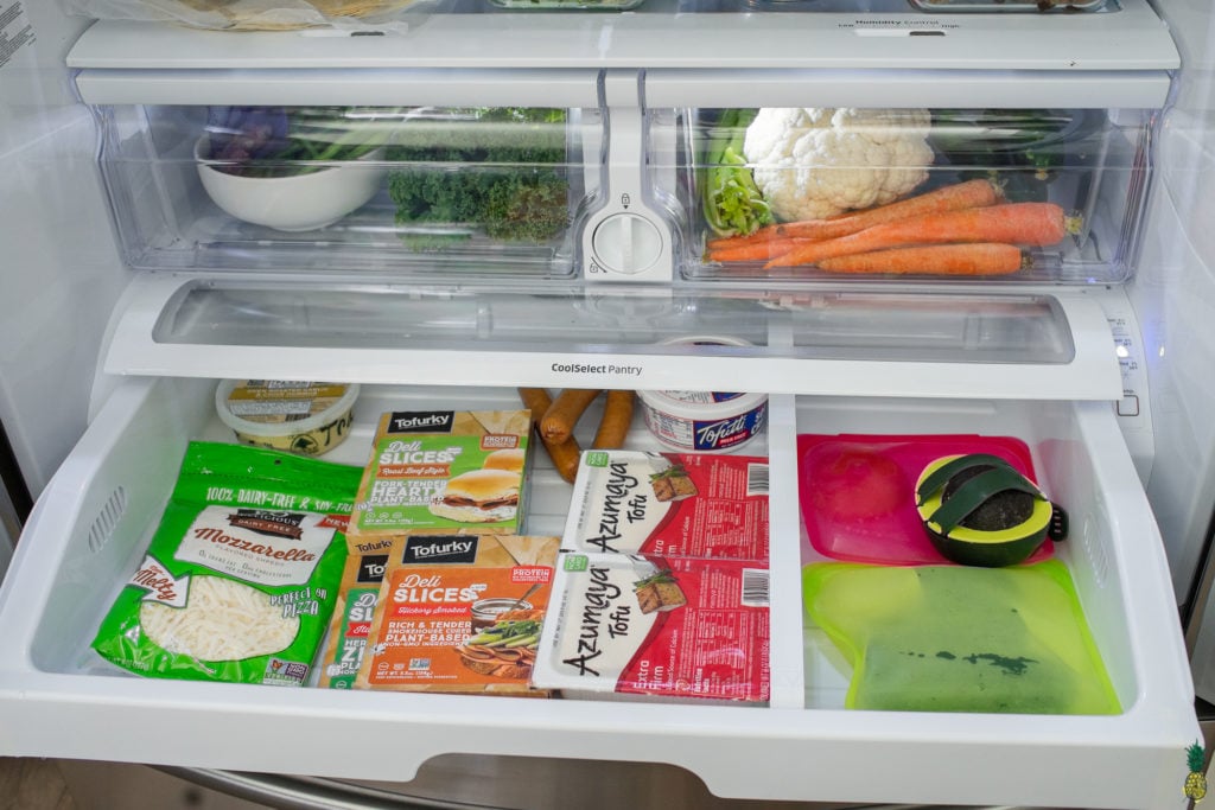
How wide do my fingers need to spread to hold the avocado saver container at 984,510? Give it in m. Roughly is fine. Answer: 0.10 metres
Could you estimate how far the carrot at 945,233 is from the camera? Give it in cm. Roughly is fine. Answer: 119 centimetres
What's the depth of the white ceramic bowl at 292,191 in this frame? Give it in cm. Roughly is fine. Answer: 122 centimetres
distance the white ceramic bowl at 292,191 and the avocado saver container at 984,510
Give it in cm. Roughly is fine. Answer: 52 centimetres
